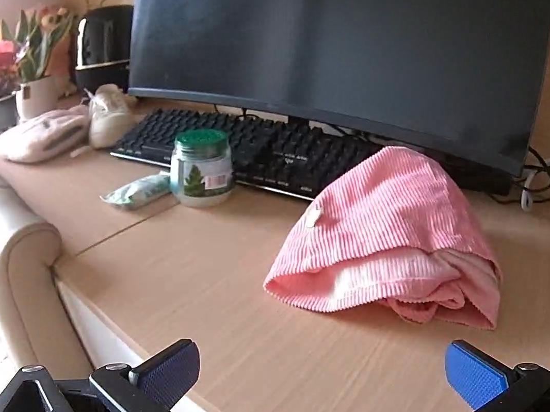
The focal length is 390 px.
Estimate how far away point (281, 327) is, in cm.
30.9
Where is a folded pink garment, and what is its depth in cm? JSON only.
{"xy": [388, 240], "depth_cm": 31.6}
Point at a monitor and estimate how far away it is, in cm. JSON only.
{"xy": [346, 28], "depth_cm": 42.6}
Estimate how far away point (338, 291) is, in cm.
32.1
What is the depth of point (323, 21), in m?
0.436
